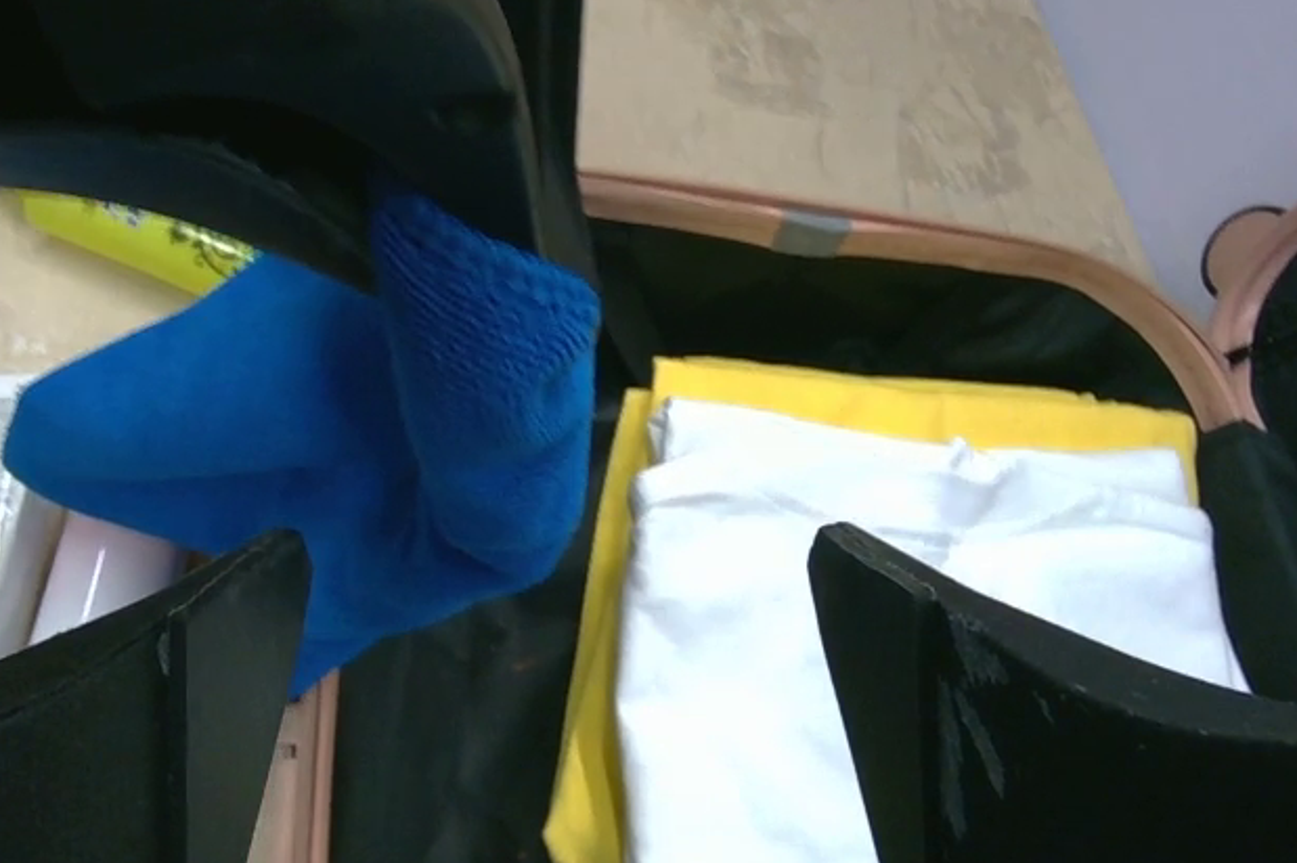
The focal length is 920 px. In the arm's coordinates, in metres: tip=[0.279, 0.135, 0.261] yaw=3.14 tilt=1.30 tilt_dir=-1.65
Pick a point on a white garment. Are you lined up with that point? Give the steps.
White garment: at (1069, 535)
Spot straight below the gripper: (397, 833)
Offset right in the picture ~ 0.250 m
Offset up in the picture ~ 0.103 m
Picture right, in the arm's axes = (cos(yaw), sin(yaw)) = (cos(3.14), sin(3.14)) = (-1.000, 0.002)
Picture up, in the arm's axes = (-sin(yaw), cos(yaw)) = (-0.002, -1.000)
Move = offset right * picture right + offset up * picture up = 0.250 * (-1.000, 0.002) + 0.103 * (-0.002, -1.000) = (-0.250, -0.102) m
Goal = tip + move = (0.279, 0.135) + (-0.250, -0.102) = (0.029, 0.033) m
Distance to move = sqrt((-0.250)**2 + (-0.102)**2) = 0.270 m
Lined up (within 0.02 m)? 0.270 >= 0.02, so no
